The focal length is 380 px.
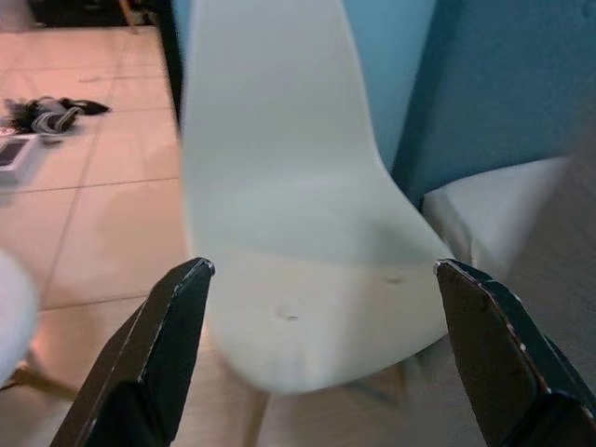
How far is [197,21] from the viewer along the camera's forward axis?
0.505 metres

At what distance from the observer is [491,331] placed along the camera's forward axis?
0.266 ft

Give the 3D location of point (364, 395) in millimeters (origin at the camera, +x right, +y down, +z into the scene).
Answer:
(147, 405, 873)

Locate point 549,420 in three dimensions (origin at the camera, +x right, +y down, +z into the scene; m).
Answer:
(0.044, 0.036, 0.067)

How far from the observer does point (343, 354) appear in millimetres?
482

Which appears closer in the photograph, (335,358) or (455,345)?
(455,345)

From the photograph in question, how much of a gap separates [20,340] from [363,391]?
0.687m

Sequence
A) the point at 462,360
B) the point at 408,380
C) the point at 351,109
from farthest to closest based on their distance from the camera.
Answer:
1. the point at 408,380
2. the point at 351,109
3. the point at 462,360

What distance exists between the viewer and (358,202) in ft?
2.402

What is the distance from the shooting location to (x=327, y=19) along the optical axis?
58.9 cm

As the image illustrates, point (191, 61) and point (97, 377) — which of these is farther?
point (191, 61)

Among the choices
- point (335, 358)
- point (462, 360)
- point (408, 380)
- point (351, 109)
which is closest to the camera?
point (462, 360)

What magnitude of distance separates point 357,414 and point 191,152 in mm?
665

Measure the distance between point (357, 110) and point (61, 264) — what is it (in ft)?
3.220

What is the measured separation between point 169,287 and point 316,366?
0.418 m

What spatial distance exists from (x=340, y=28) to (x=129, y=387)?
0.641m

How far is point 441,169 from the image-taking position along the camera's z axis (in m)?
0.819

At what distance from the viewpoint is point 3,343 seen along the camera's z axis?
0.480m

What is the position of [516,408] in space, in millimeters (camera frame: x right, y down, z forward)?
(41, 35, 71)

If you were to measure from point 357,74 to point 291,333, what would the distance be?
0.455 m

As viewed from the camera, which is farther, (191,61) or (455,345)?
(191,61)

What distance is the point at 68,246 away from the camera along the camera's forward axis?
1.185 m

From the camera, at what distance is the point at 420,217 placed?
68.4 cm
